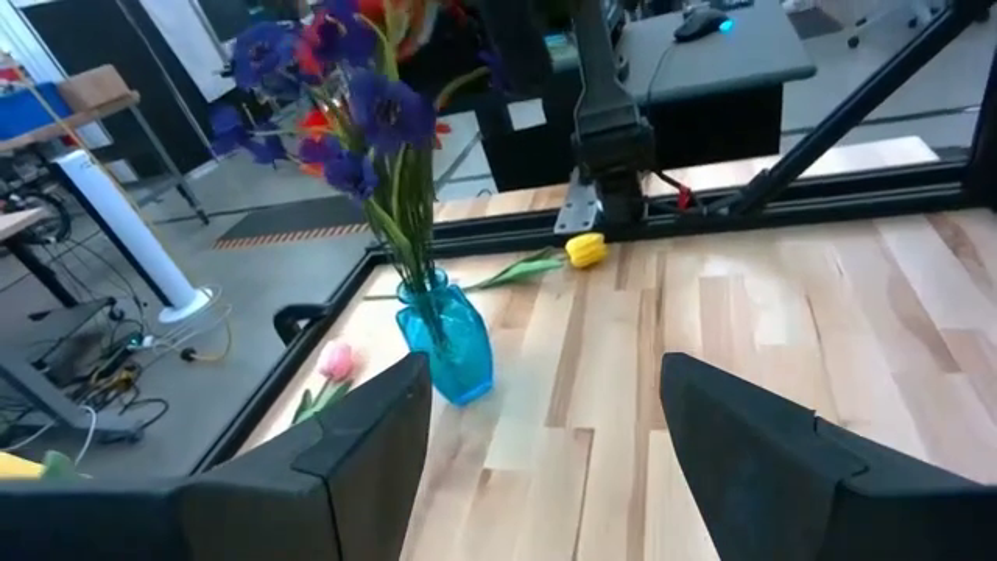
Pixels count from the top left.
Query: Left/right offset of the blue vase with respect to the end effector?
Result: left by 6 cm
